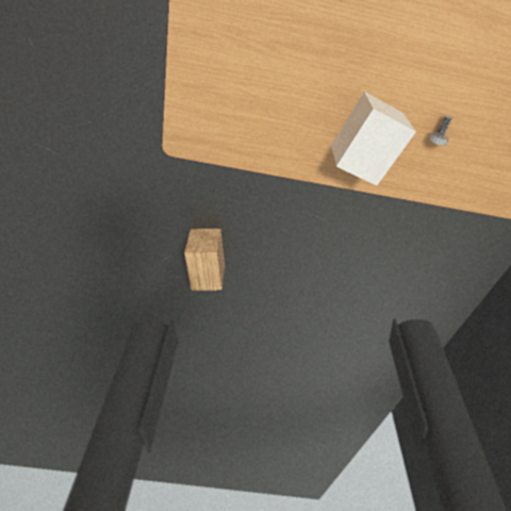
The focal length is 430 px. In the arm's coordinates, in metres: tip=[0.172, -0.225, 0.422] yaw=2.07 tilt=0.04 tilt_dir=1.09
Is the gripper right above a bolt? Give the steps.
Bolt: at (440, 134)
Where the gripper would land: (274, 44)
Error right in the image ≈ 0.167 m
Error up in the image ≈ -0.082 m
Image right, in the arm's axes = (cos(yaw), sin(yaw)) = (cos(2.07), sin(2.07)) = (-0.479, 0.878)
Image up, in the arm's axes = (-sin(yaw), cos(yaw)) = (-0.878, -0.479)
Move = error right × image right + error up × image up = 0.167 × (-0.479, 0.878) + (-0.082) × (-0.878, -0.479) = (-0.008, 0.186) m
New position = tip + move = (0.172, -0.225) + (-0.008, 0.186) = (0.164, -0.039) m
Distance to move = √((-0.008)² + 0.186²) = 0.186 m
Lined up (within 0.02 m)? 0.186 ≥ 0.02, so no
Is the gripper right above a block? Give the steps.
Block: at (372, 138)
Where the gripper would land: (274, 44)
Error right in the image ≈ 0.089 m
Error up in the image ≈ -0.070 m
Image right, in the arm's axes = (cos(yaw), sin(yaw)) = (cos(2.07), sin(2.07)) = (-0.479, 0.878)
Image up, in the arm's axes = (-sin(yaw), cos(yaw)) = (-0.878, -0.479)
Move = error right × image right + error up × image up = 0.089 × (-0.479, 0.878) + (-0.070) × (-0.878, -0.479) = (0.019, 0.112) m
New position = tip + move = (0.172, -0.225) + (0.019, 0.112) = (0.191, -0.113) m
Distance to move = √(0.019² + 0.112²) = 0.114 m
Lined up (within 0.02 m)? 0.114 ≥ 0.02, so no
